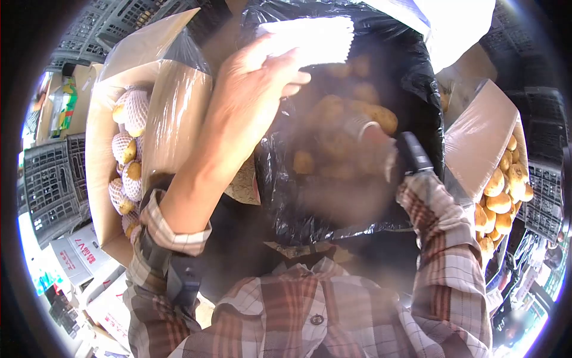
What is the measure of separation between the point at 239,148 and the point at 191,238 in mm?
97

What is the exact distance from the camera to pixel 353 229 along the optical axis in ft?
0.992

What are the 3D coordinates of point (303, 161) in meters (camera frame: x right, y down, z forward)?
(0.019, -0.078, 0.506)

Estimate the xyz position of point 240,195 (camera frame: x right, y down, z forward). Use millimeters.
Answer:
(-185, 21, 589)

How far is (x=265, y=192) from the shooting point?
0.931 feet

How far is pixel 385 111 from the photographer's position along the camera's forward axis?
0.382 m

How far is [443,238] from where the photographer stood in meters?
0.183

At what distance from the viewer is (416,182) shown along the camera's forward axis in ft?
0.796

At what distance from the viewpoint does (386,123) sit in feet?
1.263

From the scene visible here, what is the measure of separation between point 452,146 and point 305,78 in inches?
14.14

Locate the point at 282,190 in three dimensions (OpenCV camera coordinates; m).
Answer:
(-0.022, 0.001, 0.299)

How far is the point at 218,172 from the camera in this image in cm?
12.1

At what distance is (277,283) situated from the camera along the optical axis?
0.210 meters

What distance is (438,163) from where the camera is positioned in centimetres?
27.9

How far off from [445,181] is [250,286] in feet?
1.311
